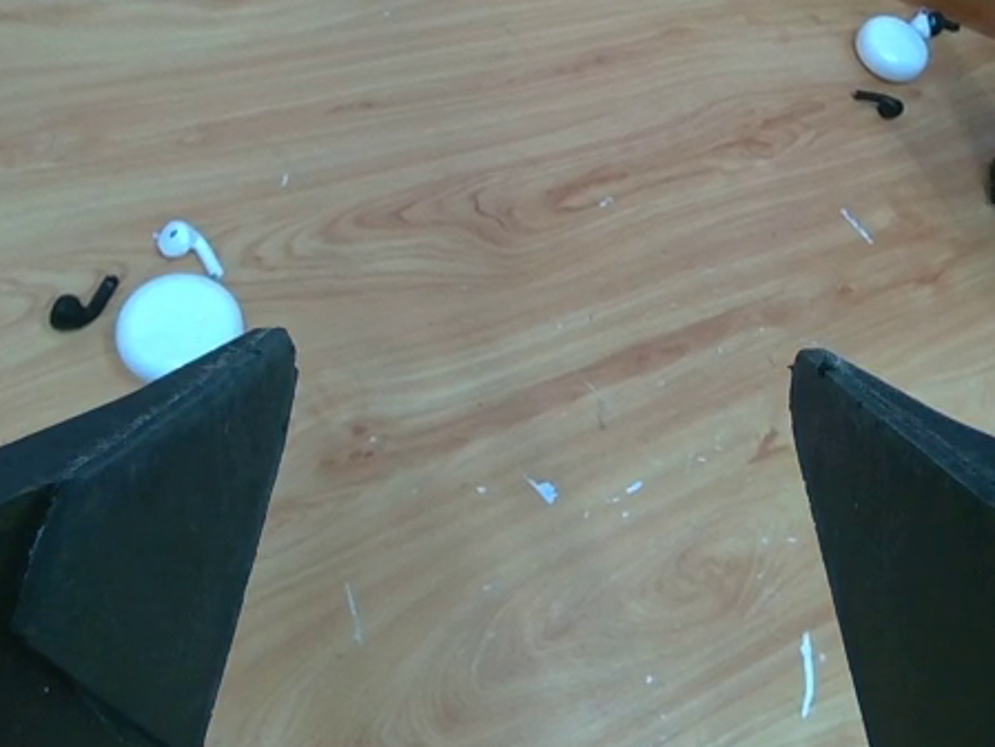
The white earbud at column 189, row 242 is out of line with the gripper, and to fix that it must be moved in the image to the right.
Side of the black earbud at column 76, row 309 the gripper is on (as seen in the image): right
